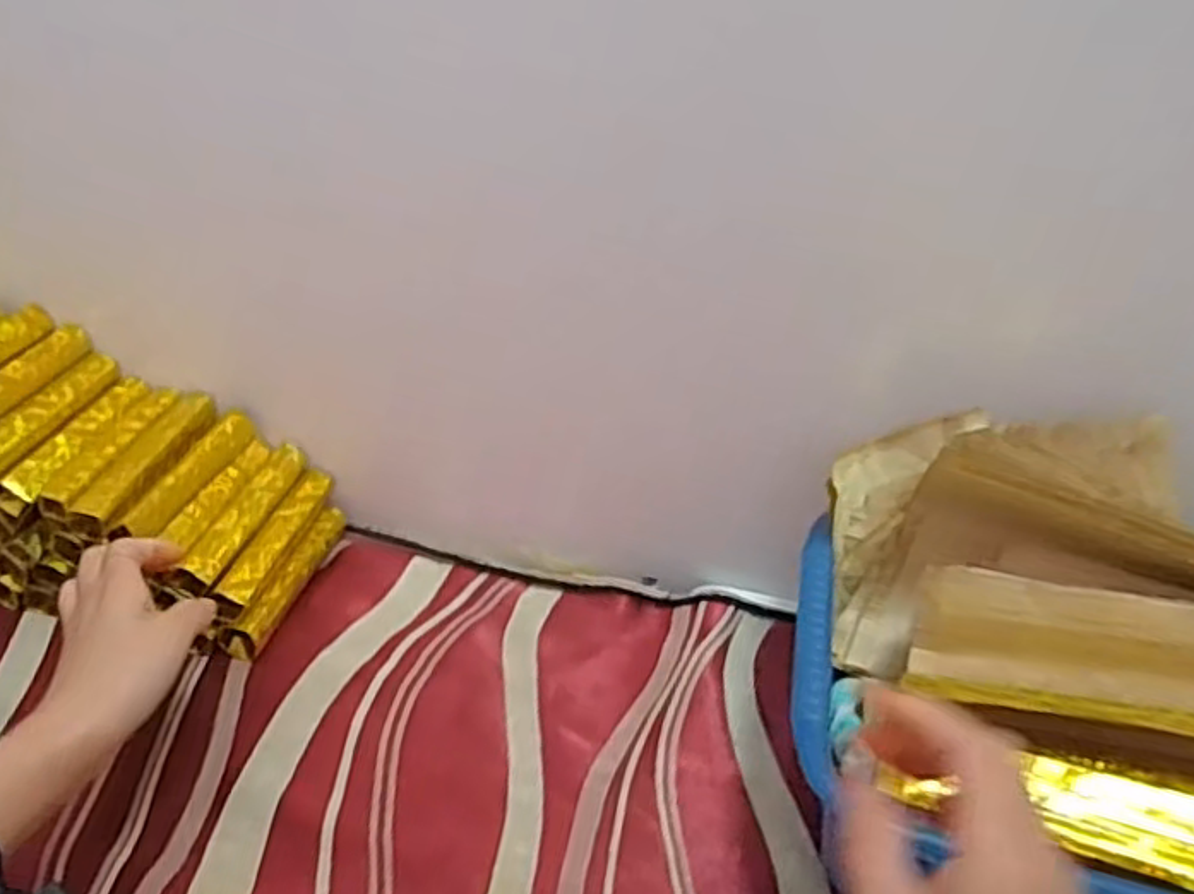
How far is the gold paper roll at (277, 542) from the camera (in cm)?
60.4
